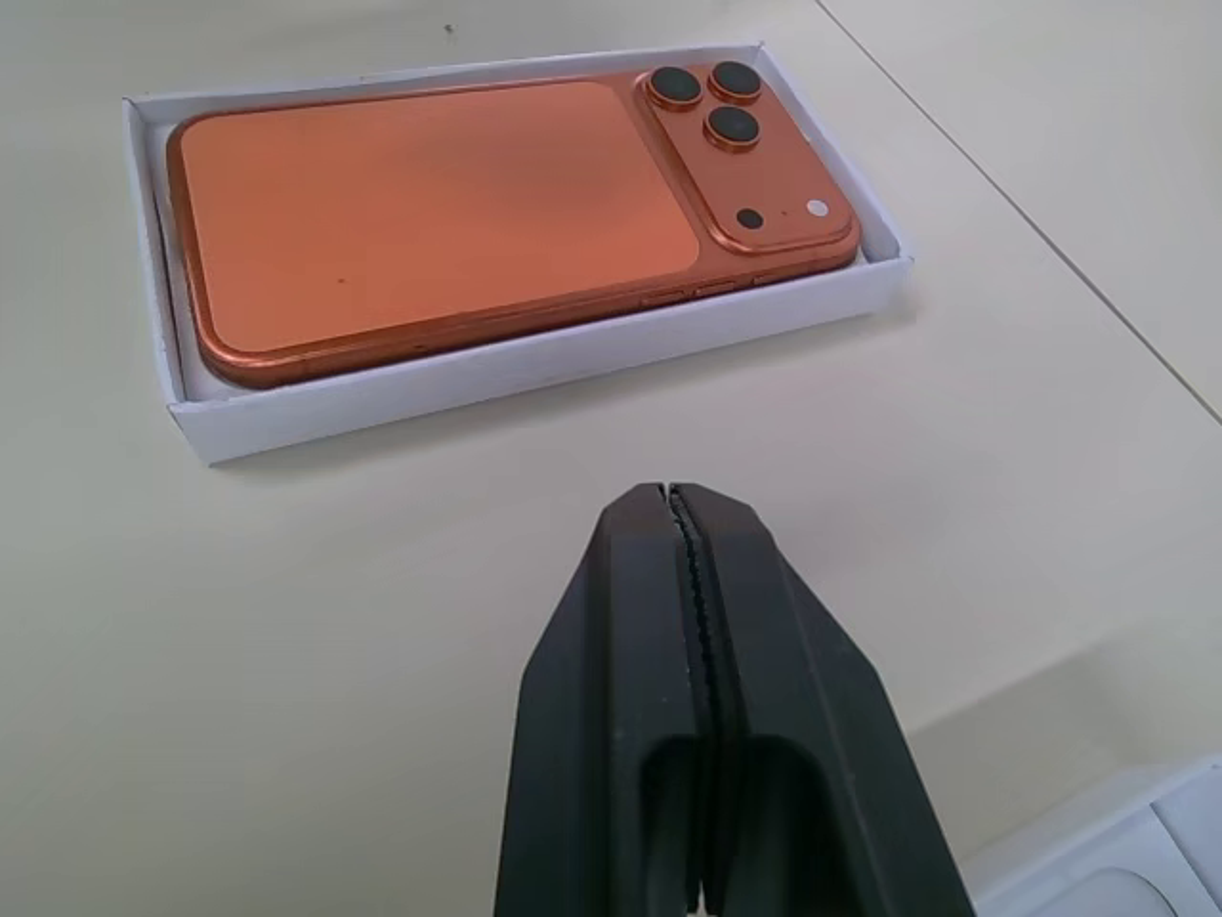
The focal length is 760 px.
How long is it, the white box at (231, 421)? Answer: 194 millimetres
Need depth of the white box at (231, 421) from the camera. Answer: 157 millimetres
